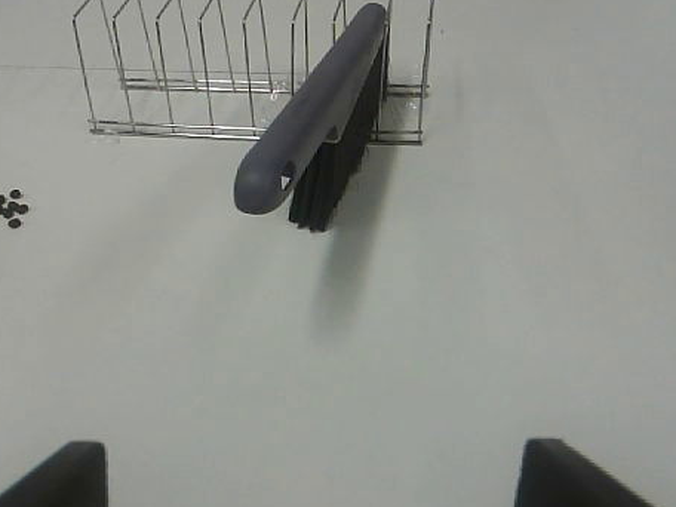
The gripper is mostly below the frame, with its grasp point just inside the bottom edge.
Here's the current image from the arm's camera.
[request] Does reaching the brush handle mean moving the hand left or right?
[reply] Right.
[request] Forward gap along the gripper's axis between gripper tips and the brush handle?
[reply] Roughly 36.7 cm.
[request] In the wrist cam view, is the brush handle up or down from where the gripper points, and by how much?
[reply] Up: 1.4 cm.
